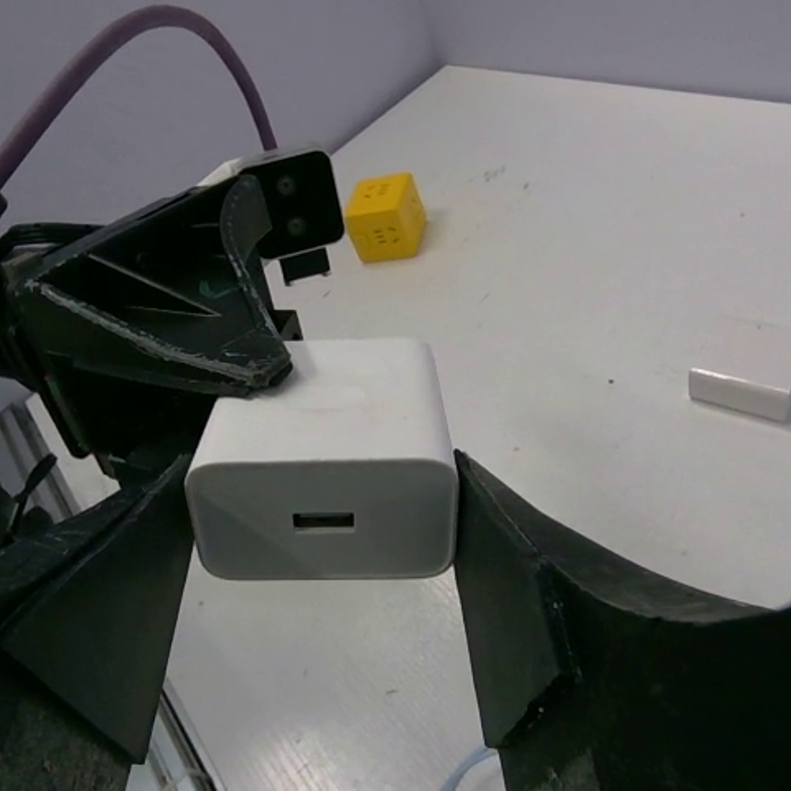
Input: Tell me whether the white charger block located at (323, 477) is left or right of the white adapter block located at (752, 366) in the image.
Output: Left.
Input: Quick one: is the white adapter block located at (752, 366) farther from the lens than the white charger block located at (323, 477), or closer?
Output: Farther.
